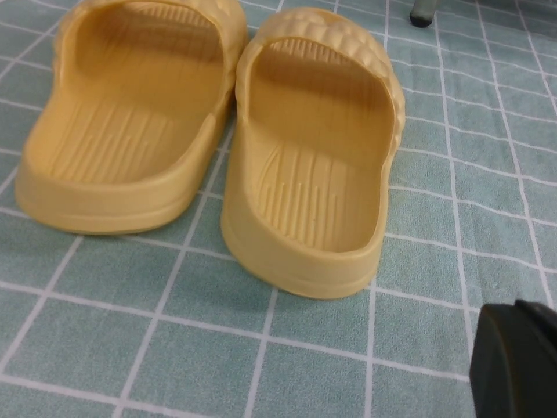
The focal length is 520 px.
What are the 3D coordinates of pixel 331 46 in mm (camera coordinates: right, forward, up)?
(29, 284, 88)

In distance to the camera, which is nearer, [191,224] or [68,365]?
[68,365]

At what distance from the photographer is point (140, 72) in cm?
33.5

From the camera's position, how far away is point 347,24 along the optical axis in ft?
1.095

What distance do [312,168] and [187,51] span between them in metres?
0.132

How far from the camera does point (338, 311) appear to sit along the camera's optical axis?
24.5 centimetres

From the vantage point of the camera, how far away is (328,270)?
0.749ft

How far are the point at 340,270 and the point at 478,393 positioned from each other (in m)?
0.124

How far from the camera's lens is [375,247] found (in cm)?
24.1

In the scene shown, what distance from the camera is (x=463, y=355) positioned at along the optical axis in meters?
0.237

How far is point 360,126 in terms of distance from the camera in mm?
329

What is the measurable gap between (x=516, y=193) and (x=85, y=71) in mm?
274

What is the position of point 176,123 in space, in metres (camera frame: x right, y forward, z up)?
(-0.058, 0.305, 0.049)

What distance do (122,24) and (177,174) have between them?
0.501 ft

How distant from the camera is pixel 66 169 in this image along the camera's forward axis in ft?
0.861

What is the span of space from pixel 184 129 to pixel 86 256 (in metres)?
0.092

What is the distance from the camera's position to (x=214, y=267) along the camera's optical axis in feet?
0.833

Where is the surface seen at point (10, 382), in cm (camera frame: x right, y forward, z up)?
(-10.1, 20.4, -6.5)

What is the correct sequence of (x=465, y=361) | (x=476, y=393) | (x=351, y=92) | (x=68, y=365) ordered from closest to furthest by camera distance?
(x=476, y=393)
(x=68, y=365)
(x=465, y=361)
(x=351, y=92)

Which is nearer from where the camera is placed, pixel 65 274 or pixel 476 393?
pixel 476 393

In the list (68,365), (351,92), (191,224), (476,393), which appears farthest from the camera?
(351,92)

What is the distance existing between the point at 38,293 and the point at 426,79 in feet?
1.038

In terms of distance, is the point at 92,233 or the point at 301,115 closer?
the point at 92,233
